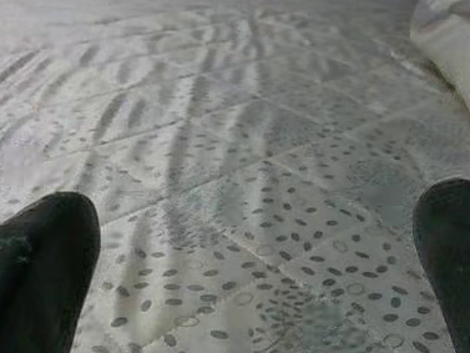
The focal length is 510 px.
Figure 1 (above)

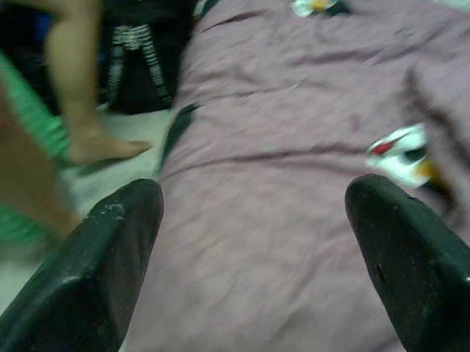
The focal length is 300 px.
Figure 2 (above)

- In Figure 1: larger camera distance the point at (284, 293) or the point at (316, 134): The point at (316, 134).
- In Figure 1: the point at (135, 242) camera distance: 31.8 cm.
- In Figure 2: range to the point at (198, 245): 22.6 cm.
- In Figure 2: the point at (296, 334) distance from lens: 17.2 cm.
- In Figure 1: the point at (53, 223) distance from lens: 8.3 cm.
